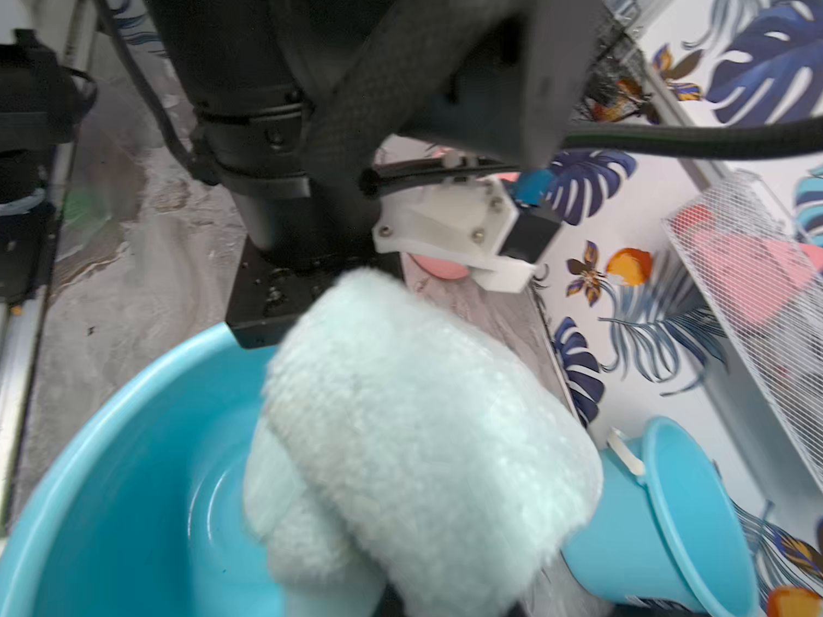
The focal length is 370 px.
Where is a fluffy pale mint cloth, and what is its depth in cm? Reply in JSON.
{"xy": [421, 459], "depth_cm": 6.8}
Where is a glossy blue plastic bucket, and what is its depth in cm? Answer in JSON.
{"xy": [661, 552], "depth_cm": 40.2}
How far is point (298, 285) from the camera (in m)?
0.15
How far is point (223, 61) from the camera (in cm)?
10.0
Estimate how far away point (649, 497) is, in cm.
41.9
